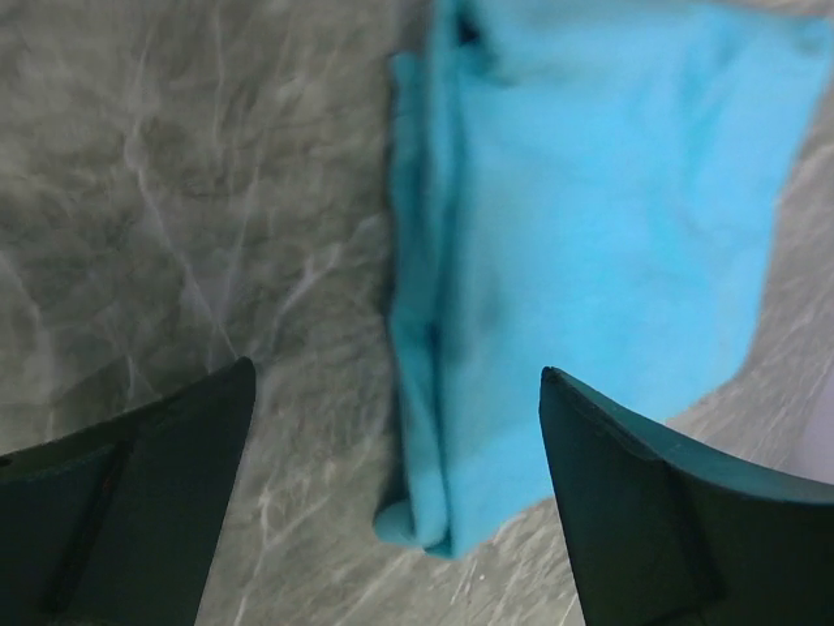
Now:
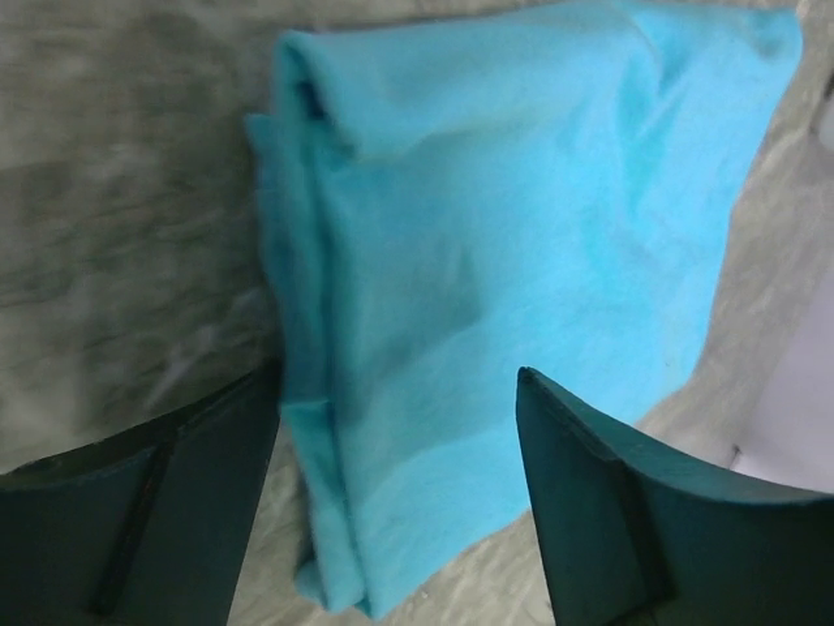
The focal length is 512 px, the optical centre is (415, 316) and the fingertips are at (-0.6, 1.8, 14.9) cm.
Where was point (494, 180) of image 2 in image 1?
[582, 129]
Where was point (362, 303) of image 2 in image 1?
[478, 215]
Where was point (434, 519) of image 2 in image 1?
[514, 462]
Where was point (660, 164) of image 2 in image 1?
[713, 147]
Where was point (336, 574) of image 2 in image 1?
[427, 498]
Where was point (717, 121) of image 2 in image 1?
[760, 113]
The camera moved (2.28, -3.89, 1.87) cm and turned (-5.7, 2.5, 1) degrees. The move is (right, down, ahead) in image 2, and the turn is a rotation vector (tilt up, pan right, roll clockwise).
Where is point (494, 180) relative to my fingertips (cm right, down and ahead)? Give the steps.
Same point in image 1: (582, 129)
Lens distortion: small
Without the rotation = (582, 129) rotated by (5.7, -2.5, -1) degrees = (560, 69)
Disparity in y = 69 - 180 = -111 px
Pixels from centre = 69 - 316 = -247 px
Depth = (focal length · move down - pixels from centre · move ahead) / disparity = (512 · (-3.89) - (-247) · 1.87) / (-111) = (-1991.68 - (-461.89)) / (-111) = -1529.79 / (-111) = 13.8 cm
Right of the camera = (x - centre x) · depth / focal length = (494 - 415) · 13.8 / 512 = 2.1 cm
Down from the camera = (y - centre y) · depth / focal length = (180 - 316) · 13.8 / 512 = -3.7 cm
From the fingertips = (right, down, depth) - fingertips = (2.1, -3.7, 13.8) - (-0.6, 1.8, 14.9) = (2.7, -5.5, -1.1) cm
If I closed now, would that point be between the fingertips? no
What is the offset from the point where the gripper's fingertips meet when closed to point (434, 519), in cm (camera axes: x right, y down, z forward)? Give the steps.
Same point in image 1: (514, 462)
Lens distortion: small
Without the rotation = (514, 462) rotated by (5.7, -2.5, -1) degrees = (491, 406)
Disparity in y = 406 - 519 = -113 px
Pixels from centre = 406 - 316 = 90 px
Depth = (focal length · move down - pixels from centre · move ahead) / disparity = (512 · (-3.89) - 90 · 1.87) / (-113) = (-1991.68 - 168.3) / (-113) = -2159.98 / (-113) = 19.1 cm
Right of the camera = (x - centre x) · depth / focal length = (434 - 415) · 19.1 / 512 = 0.7 cm
Down from the camera = (y - centre y) · depth / focal length = (519 - 316) · 19.1 / 512 = 7.6 cm
From the fingertips = (right, down, depth) - fingertips = (0.7, 7.6, 19.1) - (-0.6, 1.8, 14.9) = (1.3, 5.8, 4.2) cm
If I closed now, would that point be between the fingertips? no
